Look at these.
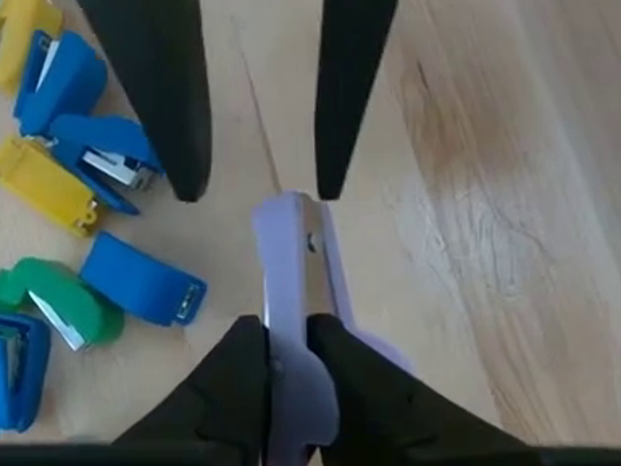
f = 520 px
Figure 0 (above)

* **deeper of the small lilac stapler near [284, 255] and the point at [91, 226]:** point at [91, 226]
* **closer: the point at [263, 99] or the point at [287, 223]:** point at [287, 223]
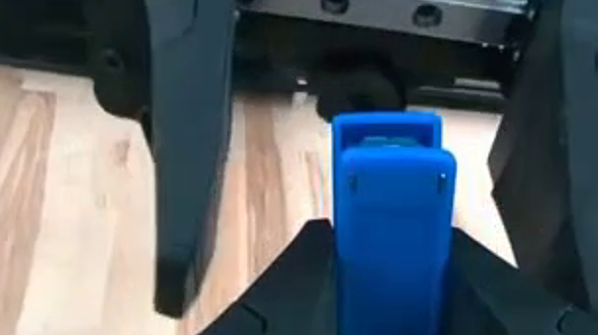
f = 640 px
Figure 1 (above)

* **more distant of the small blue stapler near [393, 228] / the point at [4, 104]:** point at [4, 104]
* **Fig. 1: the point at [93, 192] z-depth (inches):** 17.6
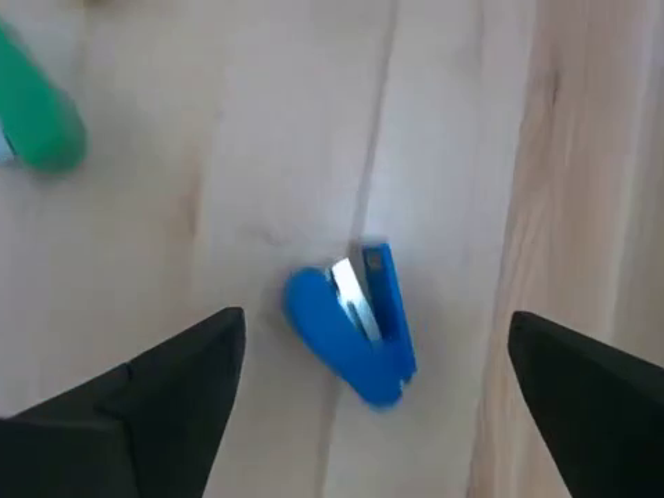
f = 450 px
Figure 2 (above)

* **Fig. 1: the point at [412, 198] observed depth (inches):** 3.5
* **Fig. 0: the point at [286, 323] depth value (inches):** 3.8
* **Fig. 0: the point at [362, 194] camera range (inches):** 6.8
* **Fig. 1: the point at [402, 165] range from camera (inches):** 3.4
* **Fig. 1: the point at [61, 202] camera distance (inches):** 17.1
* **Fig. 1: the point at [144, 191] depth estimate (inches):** 18.0
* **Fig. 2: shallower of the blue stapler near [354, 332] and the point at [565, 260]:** blue stapler near [354, 332]
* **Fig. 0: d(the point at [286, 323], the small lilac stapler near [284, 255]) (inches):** 0.5
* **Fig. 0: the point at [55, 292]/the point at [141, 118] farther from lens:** point at [55, 292]
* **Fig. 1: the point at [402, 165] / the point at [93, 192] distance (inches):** 15.5
